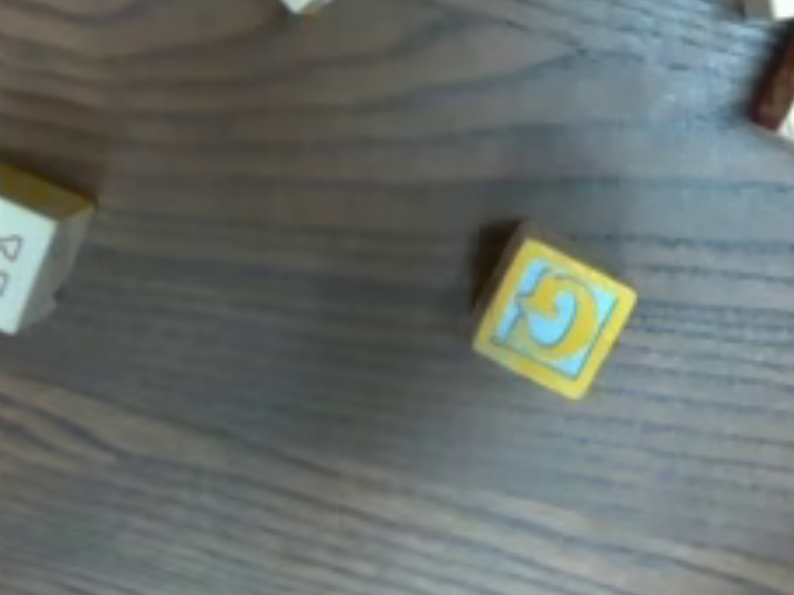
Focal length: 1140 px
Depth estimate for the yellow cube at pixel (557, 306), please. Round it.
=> Approximately 26 cm
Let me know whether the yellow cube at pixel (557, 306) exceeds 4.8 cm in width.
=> No
